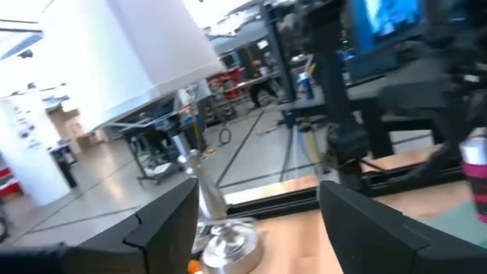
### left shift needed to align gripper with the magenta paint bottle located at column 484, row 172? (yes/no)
no

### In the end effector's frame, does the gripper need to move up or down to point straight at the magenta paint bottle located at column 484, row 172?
down

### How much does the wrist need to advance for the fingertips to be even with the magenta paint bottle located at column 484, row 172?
174 millimetres

